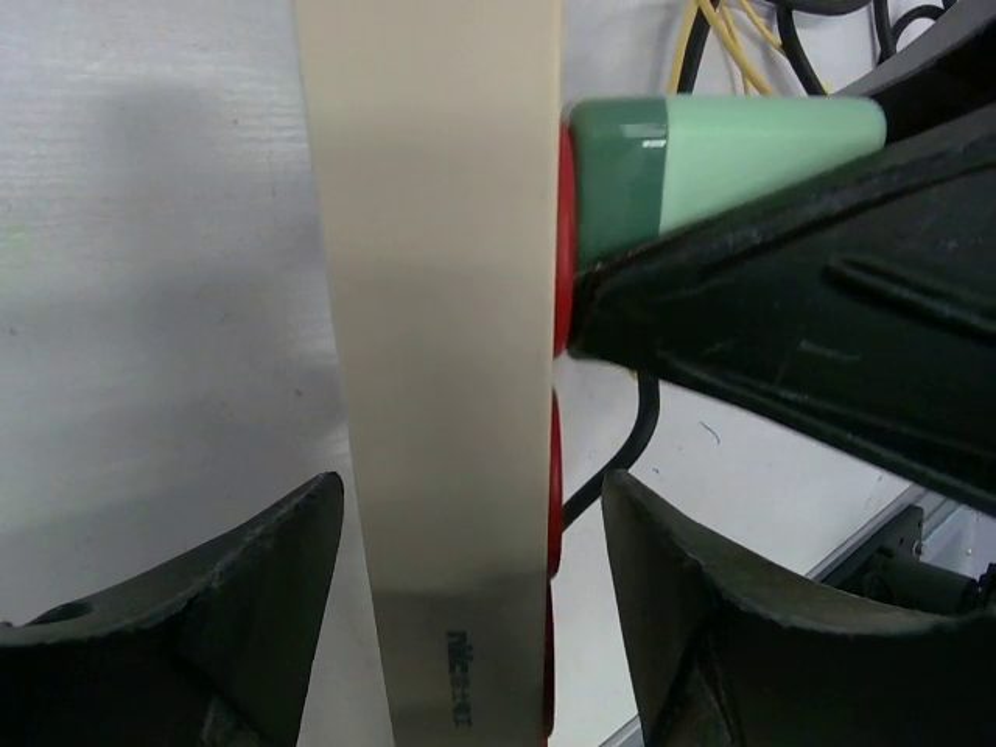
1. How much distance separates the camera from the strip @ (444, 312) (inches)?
2.9 inches.
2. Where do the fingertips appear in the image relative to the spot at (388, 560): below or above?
Above.
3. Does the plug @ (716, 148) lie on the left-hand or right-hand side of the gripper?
Right.
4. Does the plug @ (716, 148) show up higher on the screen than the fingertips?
Yes.
